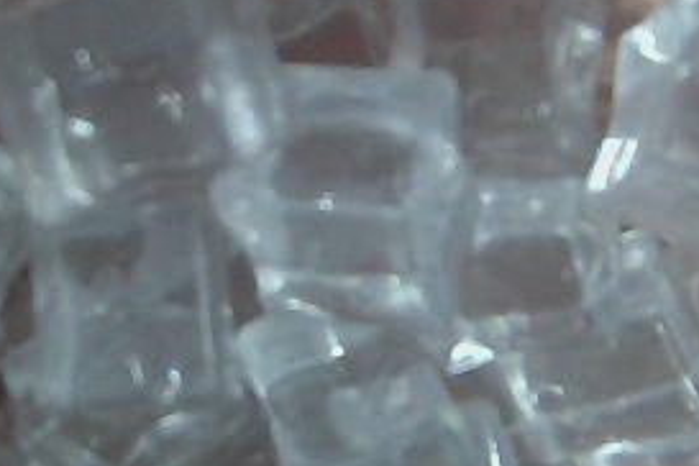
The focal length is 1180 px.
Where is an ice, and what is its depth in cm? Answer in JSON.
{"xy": [508, 14], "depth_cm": 12.9}
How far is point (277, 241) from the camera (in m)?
0.127
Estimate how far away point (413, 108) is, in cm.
12.2
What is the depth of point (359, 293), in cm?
13.1
